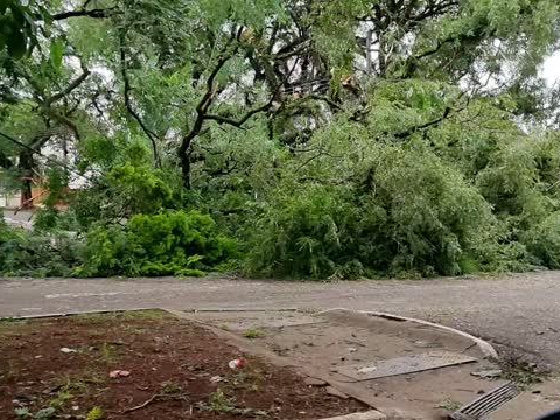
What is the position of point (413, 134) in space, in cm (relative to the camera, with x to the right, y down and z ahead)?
(280, -158, 1497)

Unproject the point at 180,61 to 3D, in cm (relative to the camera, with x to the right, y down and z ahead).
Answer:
(-155, -231, 1118)

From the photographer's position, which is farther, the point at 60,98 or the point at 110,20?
the point at 60,98

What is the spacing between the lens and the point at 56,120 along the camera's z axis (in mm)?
19659

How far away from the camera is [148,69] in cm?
1381

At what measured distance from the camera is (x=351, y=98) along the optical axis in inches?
719

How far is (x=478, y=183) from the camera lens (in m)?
18.1

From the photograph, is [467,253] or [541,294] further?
[467,253]

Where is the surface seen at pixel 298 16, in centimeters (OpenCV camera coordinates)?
(49, -523, 1942)

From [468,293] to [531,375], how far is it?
5940 mm

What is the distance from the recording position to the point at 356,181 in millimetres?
15403

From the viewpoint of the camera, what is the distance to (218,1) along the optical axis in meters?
13.1

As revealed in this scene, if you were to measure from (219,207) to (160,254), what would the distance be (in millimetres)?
2440

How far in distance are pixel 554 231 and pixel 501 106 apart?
4.23 m

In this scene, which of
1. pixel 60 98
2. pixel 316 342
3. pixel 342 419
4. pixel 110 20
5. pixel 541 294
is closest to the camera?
pixel 342 419

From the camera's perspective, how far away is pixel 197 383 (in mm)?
5410

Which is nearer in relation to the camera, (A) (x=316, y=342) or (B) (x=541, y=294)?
(A) (x=316, y=342)

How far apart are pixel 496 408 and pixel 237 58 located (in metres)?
11.8

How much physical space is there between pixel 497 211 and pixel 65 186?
1082 cm

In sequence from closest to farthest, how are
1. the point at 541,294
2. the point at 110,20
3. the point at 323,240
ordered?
the point at 110,20
the point at 541,294
the point at 323,240

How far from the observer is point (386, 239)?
1529 centimetres

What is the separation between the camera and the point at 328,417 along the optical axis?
190 inches

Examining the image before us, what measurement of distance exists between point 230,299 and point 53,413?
674cm
